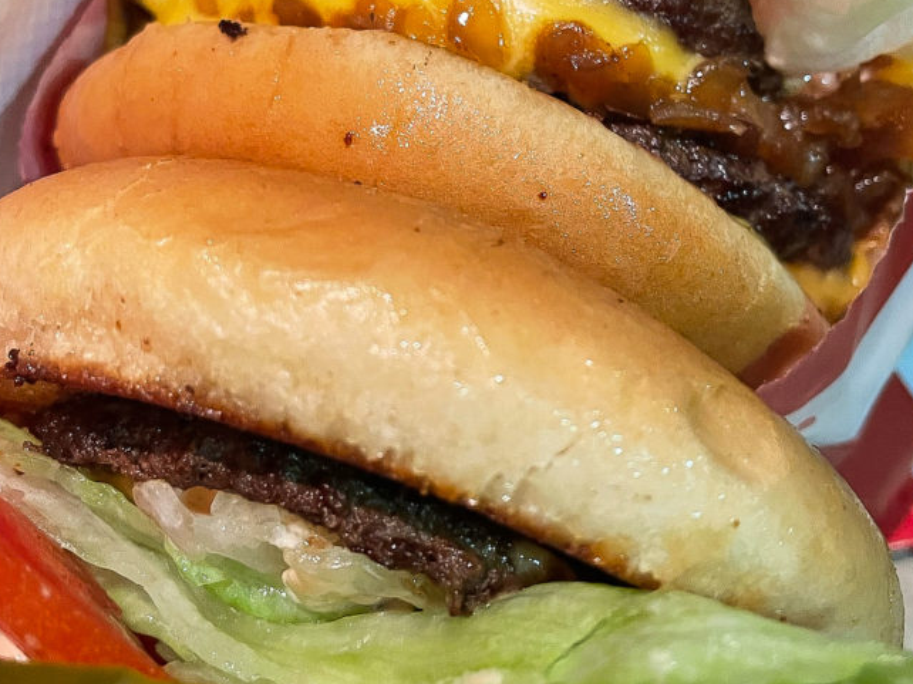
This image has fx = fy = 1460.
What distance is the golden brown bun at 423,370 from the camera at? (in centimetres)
Approximately 13.1 centimetres.
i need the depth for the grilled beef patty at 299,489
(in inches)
It's roughly 5.7 inches from the lens.
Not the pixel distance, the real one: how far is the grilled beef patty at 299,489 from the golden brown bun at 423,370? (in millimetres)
Roughly 23 millimetres.
